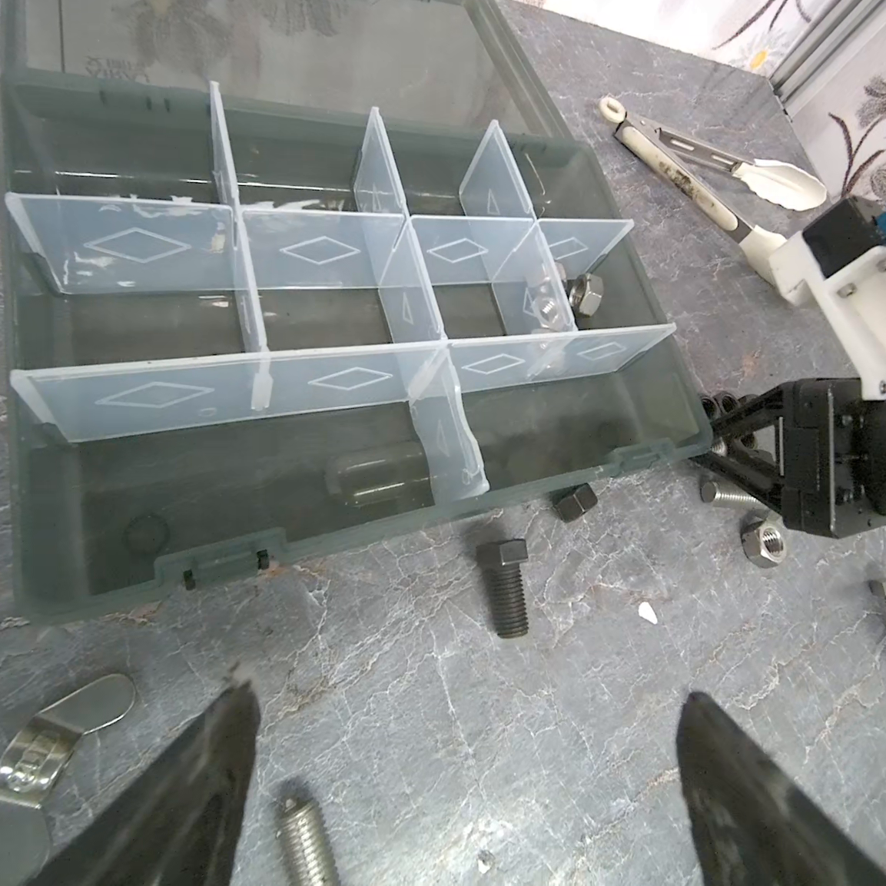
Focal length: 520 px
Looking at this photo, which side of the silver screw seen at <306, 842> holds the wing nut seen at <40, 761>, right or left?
left
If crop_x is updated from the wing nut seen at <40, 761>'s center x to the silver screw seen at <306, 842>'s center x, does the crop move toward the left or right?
right
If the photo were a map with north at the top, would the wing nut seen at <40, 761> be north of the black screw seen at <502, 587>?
no
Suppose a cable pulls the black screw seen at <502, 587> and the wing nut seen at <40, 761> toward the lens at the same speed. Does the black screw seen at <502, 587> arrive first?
no
